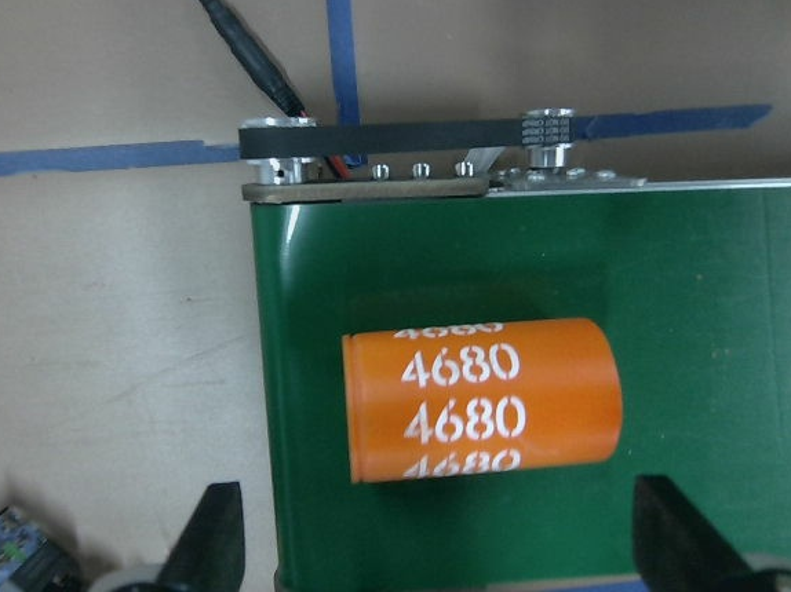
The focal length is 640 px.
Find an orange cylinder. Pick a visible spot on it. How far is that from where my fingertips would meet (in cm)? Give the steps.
Where the fingertips would meet: pixel (432, 493), depth ≈ 16.0 cm
Orange cylinder: pixel (478, 398), depth ≈ 18.6 cm
Ahead = object depth - fingertip depth = 18.6 - 16.0 = 2.6 cm
Right of the fingertips ≈ 1.6 cm
Down from the fingertips ≈ -1.8 cm
Straight-line distance = √(ahead² + right² + down²) = √(2.6² + 1.6² + (-1.8)²) = 3.5 cm
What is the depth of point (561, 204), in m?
0.21
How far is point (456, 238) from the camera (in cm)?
21.4
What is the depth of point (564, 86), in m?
0.28
